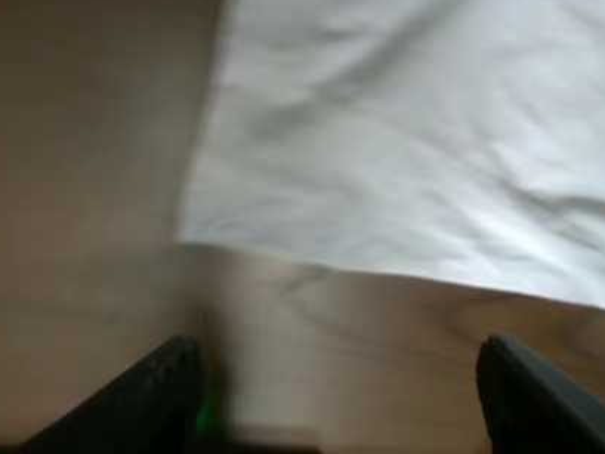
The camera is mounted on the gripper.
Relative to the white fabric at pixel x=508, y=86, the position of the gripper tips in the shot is lower.
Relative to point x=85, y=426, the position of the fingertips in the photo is higher.
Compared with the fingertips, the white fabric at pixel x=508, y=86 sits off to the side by 8.7 cm to the right.
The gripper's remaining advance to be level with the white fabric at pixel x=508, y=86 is 17.7 cm.
